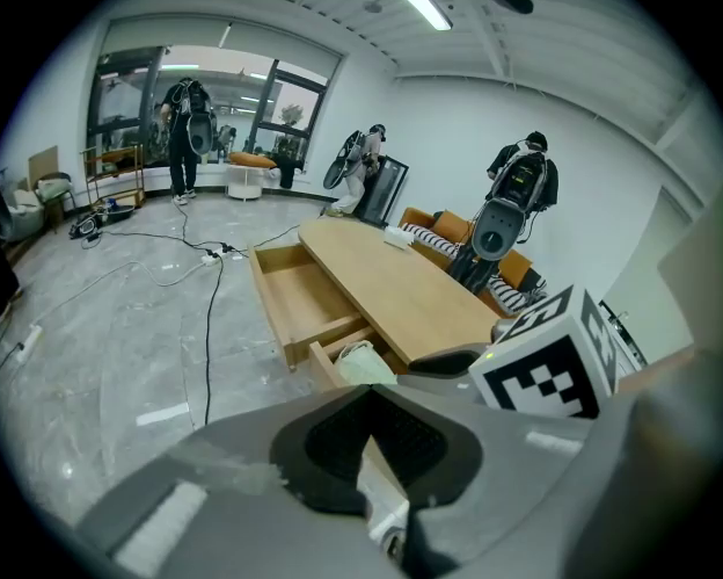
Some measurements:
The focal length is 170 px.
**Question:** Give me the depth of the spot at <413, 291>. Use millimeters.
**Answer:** 445 millimeters

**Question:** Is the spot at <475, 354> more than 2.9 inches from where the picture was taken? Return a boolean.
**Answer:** true

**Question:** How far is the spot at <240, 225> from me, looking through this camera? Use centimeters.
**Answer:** 133.3 centimeters

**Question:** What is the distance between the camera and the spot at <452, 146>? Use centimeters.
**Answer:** 171.7 centimeters

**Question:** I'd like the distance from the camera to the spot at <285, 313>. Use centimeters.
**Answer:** 40.1 centimeters

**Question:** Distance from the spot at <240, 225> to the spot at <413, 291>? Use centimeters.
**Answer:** 160.0 centimeters

